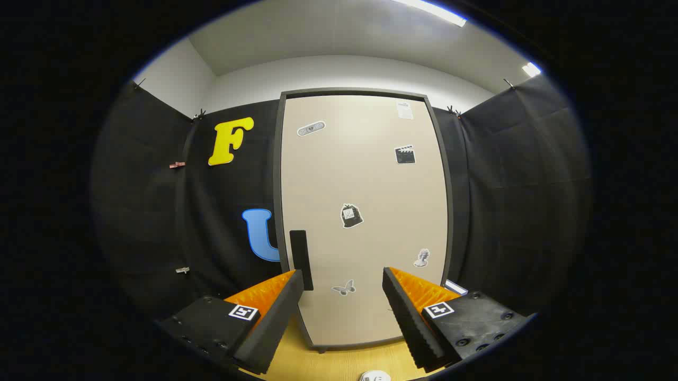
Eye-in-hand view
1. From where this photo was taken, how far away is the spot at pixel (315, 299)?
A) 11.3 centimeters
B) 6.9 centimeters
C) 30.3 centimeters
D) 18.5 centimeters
C
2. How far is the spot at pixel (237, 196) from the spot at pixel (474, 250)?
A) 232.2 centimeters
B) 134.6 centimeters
B
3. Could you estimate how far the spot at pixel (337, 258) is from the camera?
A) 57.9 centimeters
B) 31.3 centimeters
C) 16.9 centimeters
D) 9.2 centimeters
B
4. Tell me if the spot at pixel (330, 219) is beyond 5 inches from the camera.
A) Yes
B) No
A
